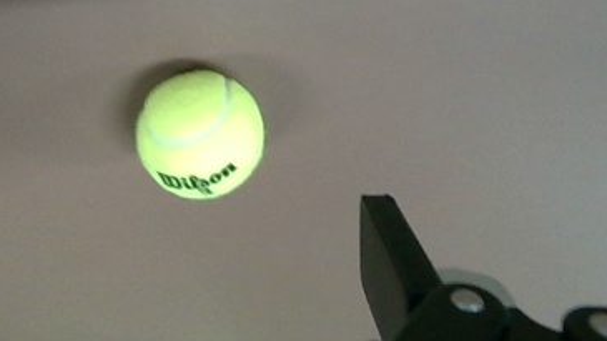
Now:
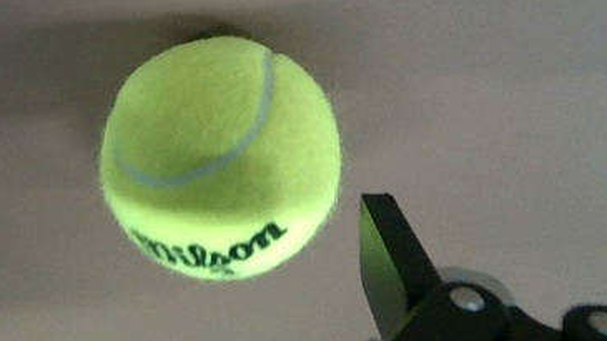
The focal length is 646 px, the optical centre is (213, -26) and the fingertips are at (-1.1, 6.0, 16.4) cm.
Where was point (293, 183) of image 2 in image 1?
[241, 145]
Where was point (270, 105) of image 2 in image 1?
[229, 105]
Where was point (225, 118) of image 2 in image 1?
[207, 112]
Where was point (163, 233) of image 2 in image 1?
[175, 170]
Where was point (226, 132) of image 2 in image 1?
[208, 119]
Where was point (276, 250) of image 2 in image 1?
[232, 178]
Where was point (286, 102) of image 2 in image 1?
[237, 104]
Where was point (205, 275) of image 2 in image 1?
[195, 195]
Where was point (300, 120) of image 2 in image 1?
[244, 113]
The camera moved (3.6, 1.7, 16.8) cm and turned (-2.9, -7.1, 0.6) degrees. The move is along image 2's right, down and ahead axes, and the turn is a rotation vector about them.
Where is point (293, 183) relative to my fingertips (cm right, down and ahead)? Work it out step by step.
In image 1: (241, 145)
Lens distortion: small
Corrected for the turn = (241, 145) rotated by (2.9, 7.1, -0.6) degrees = (323, 112)
Parallax in y = 112 - 183 = -71 px
Pixels from centre = 112 - (-26) = 138 px
Depth = (focal length × move down - pixels from centre × move ahead) / parallax = (646 × 1.7 - 138 × 16.8) / (-71) = (1098.2 - 2318.4) / (-71) = -1220.2 / (-71) = 17.2 cm
Right of the camera = (x - centre x) × depth / focal length = (293 - 213) × 17.2 / 646 = 2.1 cm
Down from the camera = (y - centre y) × depth / focal length = (183 - (-26)) × 17.2 / 646 = 5.6 cm
From the fingertips = (right, down, depth) - fingertips = (2.1, 5.6, 17.2) - (-1.1, 6.0, 16.4) = (3.2, -0.4, 0.8) cm
Between the fingers? maybe
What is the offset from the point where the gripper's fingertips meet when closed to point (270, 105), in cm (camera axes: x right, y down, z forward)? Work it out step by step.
In image 1: (229, 105)
Lens distortion: small
Corrected for the turn = (229, 105) rotated by (2.9, 7.1, -0.6) degrees = (310, 72)
Parallax in x = 310 - 270 = 40 px
Pixels from centre = 310 - 213 = 97 px
Depth = (focal length × move right - pixels from centre × move ahead) / parallax = (646 × 3.6 - 97 × 16.8) / 40 = (2325.6 - 1629.6) / 40 = 696 / 40 = 17.4 cm
Right of the camera = (x - centre x) × depth / focal length = (270 - 213) × 17.4 / 646 = 1.5 cm
Down from the camera = (y - centre y) × depth / focal length = (105 - (-26)) × 17.4 / 646 = 3.5 cm
From the fingertips = (right, down, depth) - fingertips = (1.5, 3.5, 17.4) - (-1.1, 6.0, 16.4) = (2.6, -2.5, 1.0) cm
Between the fingers? no
